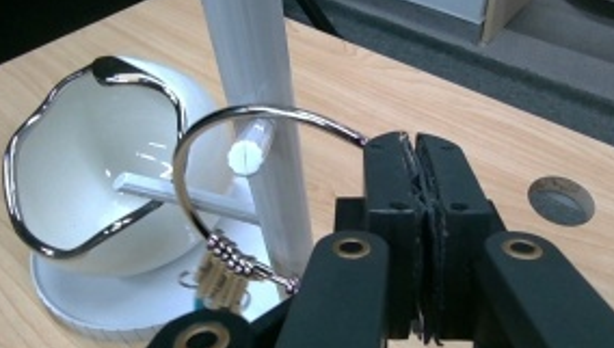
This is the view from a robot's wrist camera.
**Question:** What distance is the short side peg at 249,152 from the camera at? No need to be exact. Reply in plain English.
**Answer:** The short side peg at 249,152 sits about 9 cm away.

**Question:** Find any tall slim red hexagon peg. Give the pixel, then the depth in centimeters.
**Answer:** I can't tell, because I don't see any tall slim red hexagon peg.

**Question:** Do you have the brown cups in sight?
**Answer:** no

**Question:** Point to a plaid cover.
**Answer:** I can't see the plaid cover here.

**Question:** What's the depth of the point at 532,256 in this frame? No need to be exact. Reply in plain English.
**Answer:** Looks like 7 cm.

**Question:** Which has the larger distance to the camera, the point at 500,323 or the point at 314,199? Reply in plain English.
**Answer:** The point at 314,199 is the farther one.

